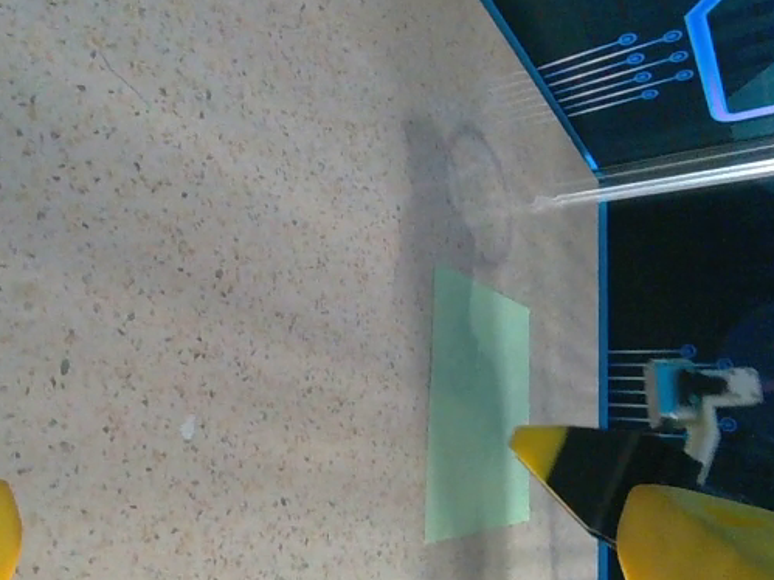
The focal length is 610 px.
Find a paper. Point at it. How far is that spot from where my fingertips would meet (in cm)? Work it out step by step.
Where the fingertips would meet: pixel (315, 515), depth ≈ 9.3 cm
Paper: pixel (481, 349), depth ≈ 49.6 cm
Ahead = object depth − fingertip depth = 49.6 − 9.3 = 40.3 cm
Right of the fingertips ≈ 14.2 cm
Down from the fingertips ≈ 1.2 cm
Distance = √(ahead² + right² + down²) = √(40.3² + 14.2² + 1.2²) = 42.7 cm
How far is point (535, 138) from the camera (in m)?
0.648
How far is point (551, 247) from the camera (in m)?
0.657
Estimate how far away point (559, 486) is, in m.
0.338
